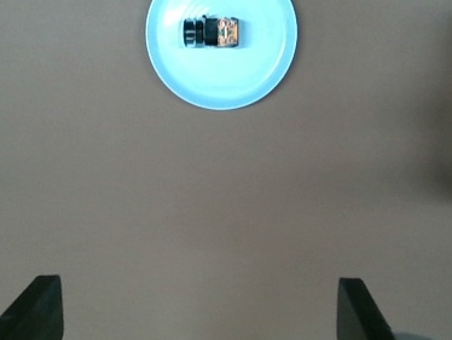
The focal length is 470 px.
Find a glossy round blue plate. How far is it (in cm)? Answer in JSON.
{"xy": [214, 78], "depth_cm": 59.3}
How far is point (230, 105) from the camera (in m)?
0.587
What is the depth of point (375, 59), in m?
0.580
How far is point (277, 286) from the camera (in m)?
0.641
